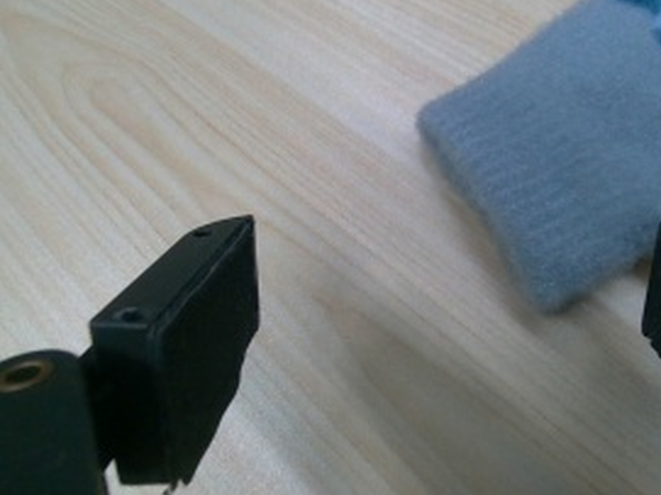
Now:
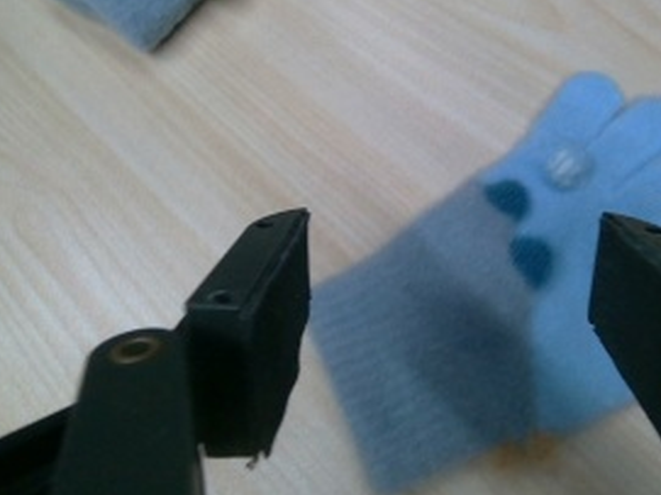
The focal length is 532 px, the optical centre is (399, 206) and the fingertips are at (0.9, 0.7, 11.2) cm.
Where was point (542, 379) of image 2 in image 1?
out of view
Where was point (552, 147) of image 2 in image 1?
out of view
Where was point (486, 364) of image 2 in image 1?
[650, 148]
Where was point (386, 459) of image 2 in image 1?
[551, 253]
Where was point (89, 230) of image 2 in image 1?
[174, 96]
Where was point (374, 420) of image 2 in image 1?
[531, 210]
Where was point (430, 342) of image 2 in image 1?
[580, 130]
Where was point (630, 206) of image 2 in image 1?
out of view
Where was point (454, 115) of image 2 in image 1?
out of view
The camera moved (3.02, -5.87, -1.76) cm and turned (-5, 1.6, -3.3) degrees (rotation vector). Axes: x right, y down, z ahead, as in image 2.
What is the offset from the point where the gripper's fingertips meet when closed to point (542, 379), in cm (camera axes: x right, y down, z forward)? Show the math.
In image 1: out of view, so can't triangulate
Depth by eye ≈ 13.2 cm
Right of the camera = (x - centre x) × depth / focal length = (542 - 399) × 13.2 / 532 = 3.5 cm
Down from the camera = (y - centre y) × depth / focal length = (379 - 206) × 13.2 / 532 = 4.3 cm
Offset = (right, down, depth) - fingertips = (3.5, 4.3, 13.2) - (0.9, 0.7, 11.2) = (2.6, 3.6, 2.0) cm
Between the fingers? no
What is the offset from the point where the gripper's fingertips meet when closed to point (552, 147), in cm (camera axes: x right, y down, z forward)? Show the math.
In image 1: out of view, so can't triangulate
Depth by eye ≈ 15.4 cm
Right of the camera = (x - centre x) × depth / focal length = (552 - 399) × 15.4 / 532 = 4.4 cm
Down from the camera = (y - centre y) × depth / focal length = (147 - 206) × 15.4 / 532 = -1.7 cm
Offset = (right, down, depth) - fingertips = (4.4, -1.7, 15.4) - (0.9, 0.7, 11.2) = (3.5, -2.4, 4.2) cm
Between the fingers? no
